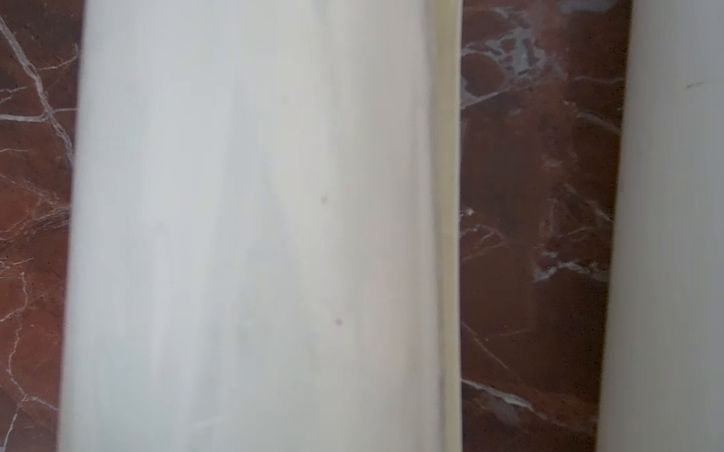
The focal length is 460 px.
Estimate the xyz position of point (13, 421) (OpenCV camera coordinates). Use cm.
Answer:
(-15.3, 8.0, 16.4)

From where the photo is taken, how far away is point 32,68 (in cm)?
21.6

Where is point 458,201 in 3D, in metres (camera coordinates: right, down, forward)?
(0.035, -0.008, 0.200)

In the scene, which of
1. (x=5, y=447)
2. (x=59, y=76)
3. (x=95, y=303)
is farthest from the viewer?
(x=59, y=76)

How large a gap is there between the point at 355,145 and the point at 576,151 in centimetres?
16.3

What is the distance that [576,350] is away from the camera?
185 millimetres

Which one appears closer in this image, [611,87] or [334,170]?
[334,170]

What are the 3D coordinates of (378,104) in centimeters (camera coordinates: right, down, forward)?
(0.1, -1.6, 6.9)

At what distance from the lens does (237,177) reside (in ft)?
0.196

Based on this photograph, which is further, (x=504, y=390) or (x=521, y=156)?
(x=521, y=156)

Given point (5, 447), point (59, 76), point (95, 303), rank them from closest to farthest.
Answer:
1. point (95, 303)
2. point (5, 447)
3. point (59, 76)

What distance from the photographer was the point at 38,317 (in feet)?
0.586

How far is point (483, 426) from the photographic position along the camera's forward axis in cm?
17.5

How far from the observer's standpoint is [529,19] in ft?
0.737

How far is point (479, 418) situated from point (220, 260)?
0.479 ft

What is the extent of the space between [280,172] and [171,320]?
2.3 centimetres

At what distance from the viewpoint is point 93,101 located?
0.217 feet

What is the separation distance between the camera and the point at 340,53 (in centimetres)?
6.7

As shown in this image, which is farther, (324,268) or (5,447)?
(5,447)

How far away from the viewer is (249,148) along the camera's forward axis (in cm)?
6.1

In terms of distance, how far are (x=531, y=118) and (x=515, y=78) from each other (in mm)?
18

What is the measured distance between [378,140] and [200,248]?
0.094ft
